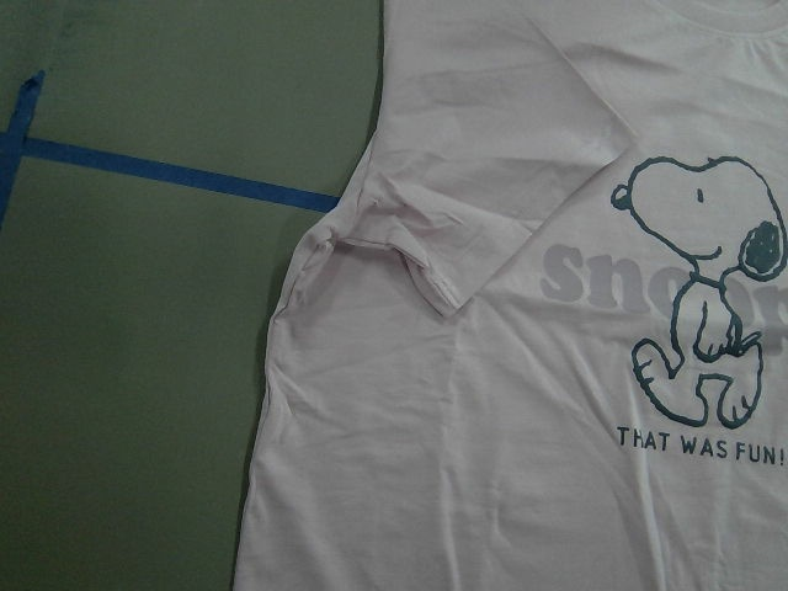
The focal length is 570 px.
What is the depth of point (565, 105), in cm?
34.9
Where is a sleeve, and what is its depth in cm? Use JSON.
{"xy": [494, 129], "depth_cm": 33.8}
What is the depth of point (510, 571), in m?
0.303
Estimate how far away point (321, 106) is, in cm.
32.2
